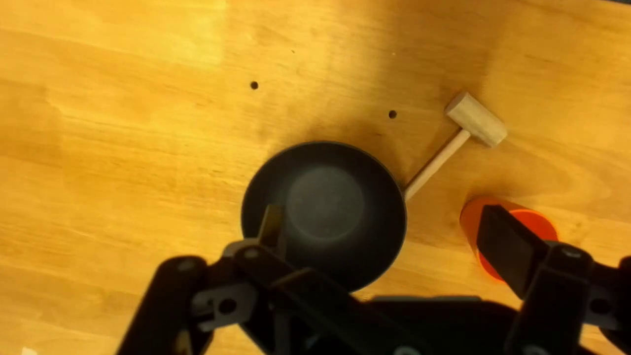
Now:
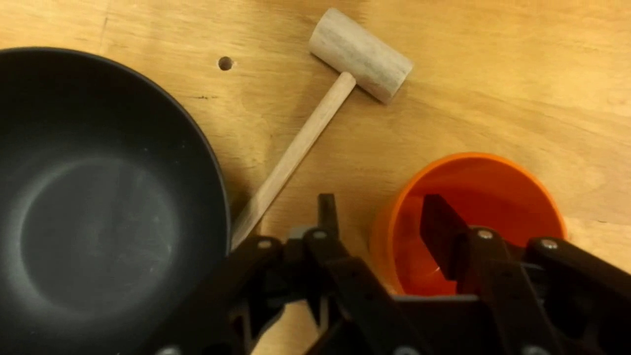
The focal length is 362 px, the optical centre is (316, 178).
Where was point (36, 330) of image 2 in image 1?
[300, 244]
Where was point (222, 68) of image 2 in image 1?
[390, 117]
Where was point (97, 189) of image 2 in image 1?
[323, 182]
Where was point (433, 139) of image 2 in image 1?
[510, 164]
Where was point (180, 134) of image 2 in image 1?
[380, 175]
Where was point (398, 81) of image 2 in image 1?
[497, 141]
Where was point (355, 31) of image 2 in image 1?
[476, 112]
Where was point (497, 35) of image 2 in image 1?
[569, 100]
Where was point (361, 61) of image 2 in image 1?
[477, 129]
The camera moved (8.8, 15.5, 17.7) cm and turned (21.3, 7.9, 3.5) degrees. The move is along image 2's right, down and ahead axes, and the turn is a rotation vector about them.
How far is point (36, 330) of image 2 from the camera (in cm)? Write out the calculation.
In image 1: (300, 244)
Lens distortion: small
With the camera's turn undone = (300, 244) rotated by (-21.3, -7.9, -3.5) degrees = (252, 407)
Parallax in x = 252 - 36 = 216 px
Pixels from centre = 252 - 316 = -64 px
Depth = (focal length × move right - pixels from centre × move ahead) / parallax = (362 × 8.8 - (-64) × 17.7) / 216 = (3185.6 - (-1132.8)) / 216 = 4318.4 / 216 = 20.0 cm
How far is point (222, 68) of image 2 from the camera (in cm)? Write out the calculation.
In image 1: (390, 117)
Lens distortion: small
With the camera's turn undone = (390, 117) rotated by (-21.3, -7.9, -3.5) degrees = (339, 250)
Parallax in y = 250 - 68 = 182 px
Pixels from centre = 250 - 178 = 72 px
Depth = (focal length × move down - pixels from centre × move ahead) / parallax = (362 × 15.5 - 72 × 17.7) / 182 = (5611 - 1274.4) / 182 = 4336.6 / 182 = 23.8 cm
